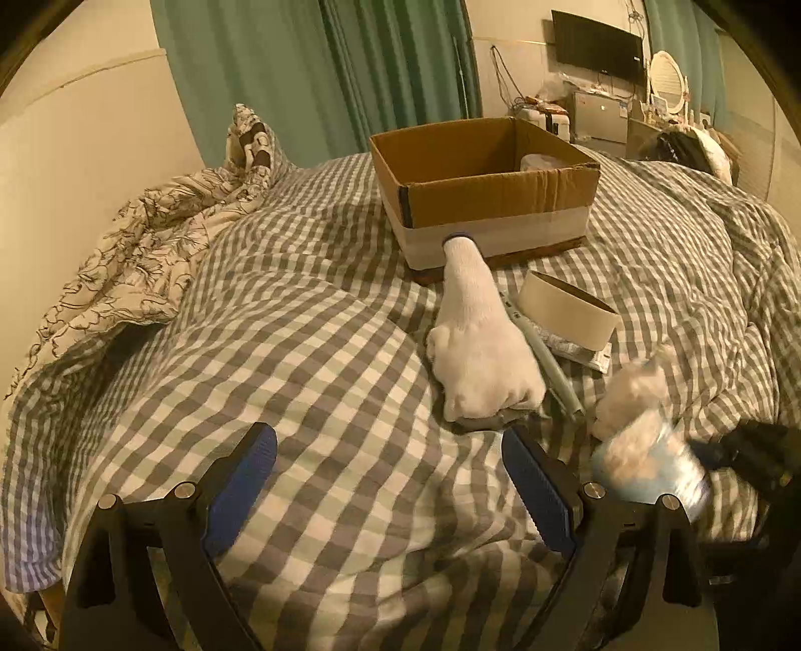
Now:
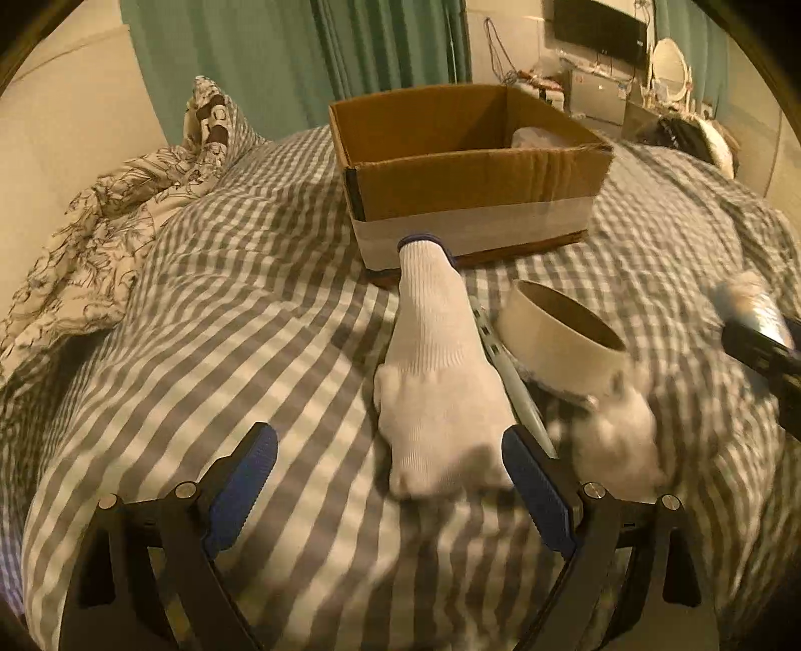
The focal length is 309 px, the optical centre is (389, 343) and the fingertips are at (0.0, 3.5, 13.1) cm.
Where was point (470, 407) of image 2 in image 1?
[505, 350]
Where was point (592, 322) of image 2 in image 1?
[593, 299]
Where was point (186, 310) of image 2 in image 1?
[265, 292]
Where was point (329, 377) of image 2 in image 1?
[383, 350]
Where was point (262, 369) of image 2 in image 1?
[329, 340]
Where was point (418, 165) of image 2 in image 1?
[452, 185]
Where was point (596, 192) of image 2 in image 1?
[590, 203]
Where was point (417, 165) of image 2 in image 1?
[451, 184]
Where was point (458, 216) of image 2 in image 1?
[482, 224]
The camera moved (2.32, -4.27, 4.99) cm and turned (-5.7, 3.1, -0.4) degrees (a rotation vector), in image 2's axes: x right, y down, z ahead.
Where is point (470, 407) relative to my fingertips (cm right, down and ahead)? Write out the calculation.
In image 1: (505, 350)
Lens distortion: small
With the camera's turn undone = (505, 350) rotated by (5.7, -3.1, 0.4) degrees = (487, 320)
Shift in y = 320 − 407 = -87 px
Pixels from centre = 320 − 343 = -23 px
Depth = (focal length × move down − pixels from centre × move ahead) / shift = (309 × (-4.27) − (-23) × 4.99) / (-87) = (-1319.43 − (-114.77)) / (-87) = -1204.66 / (-87) = 13.8 cm
Right of the camera ≈ 3.8 cm
Down from the camera ≈ 3.0 cm
Offset = (right, down, depth) − fingertips = (3.8, 3.0, 13.8) − (0.0, 3.5, 13.1) = (3.8, -0.5, 0.7) cm
Is that point where the fingertips would close? maybe
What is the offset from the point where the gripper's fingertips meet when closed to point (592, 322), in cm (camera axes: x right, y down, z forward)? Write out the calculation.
In image 1: (593, 299)
Lens distortion: too large to triangulate
Estimated depth ≈ 17.1 cm
Right of the camera ≈ 13.4 cm
Down from the camera ≈ -1.3 cm
Offset = (right, down, depth) − fingertips = (13.4, -1.3, 17.1) − (0.0, 3.5, 13.1) = (13.4, -4.8, 4.0) cm
Is that point where the fingertips would close? no
